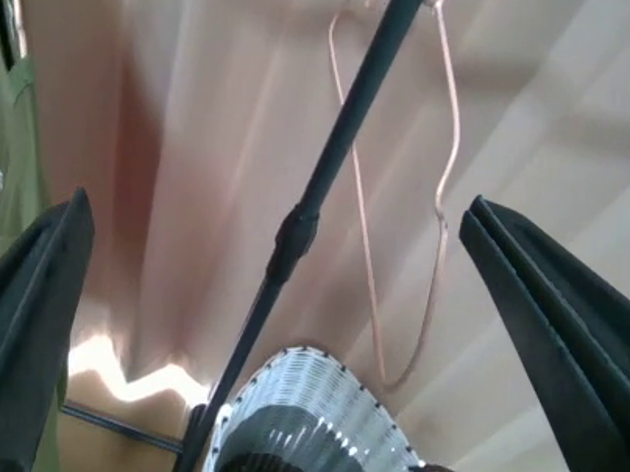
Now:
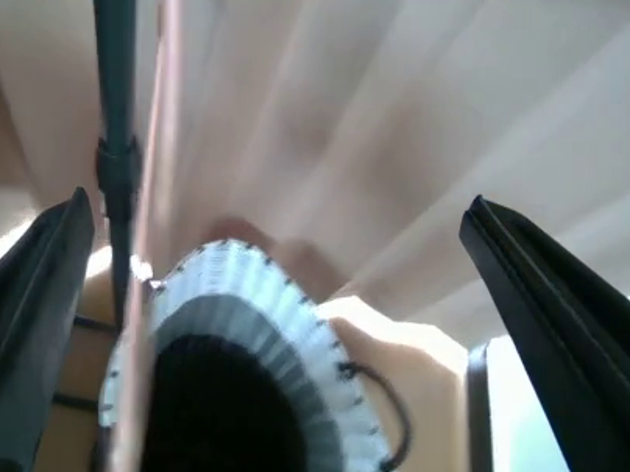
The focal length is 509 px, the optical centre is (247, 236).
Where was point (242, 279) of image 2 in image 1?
[314, 389]
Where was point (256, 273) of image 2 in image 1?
[329, 381]
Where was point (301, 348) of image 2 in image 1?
[368, 461]
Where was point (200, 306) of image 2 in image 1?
[267, 418]
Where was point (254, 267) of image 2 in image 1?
[329, 374]
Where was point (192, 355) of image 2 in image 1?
out of view
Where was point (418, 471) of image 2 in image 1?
out of view
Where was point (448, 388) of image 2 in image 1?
out of view
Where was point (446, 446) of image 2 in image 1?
out of view
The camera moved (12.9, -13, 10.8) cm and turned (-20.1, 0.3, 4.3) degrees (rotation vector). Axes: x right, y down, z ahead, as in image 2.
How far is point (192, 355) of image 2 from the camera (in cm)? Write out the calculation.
Same point in image 1: out of view, so can't triangulate
Depth ≈ 100.9 cm
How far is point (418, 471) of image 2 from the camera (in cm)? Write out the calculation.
Same point in image 1: out of view, so can't triangulate
Depth ≈ 111.4 cm
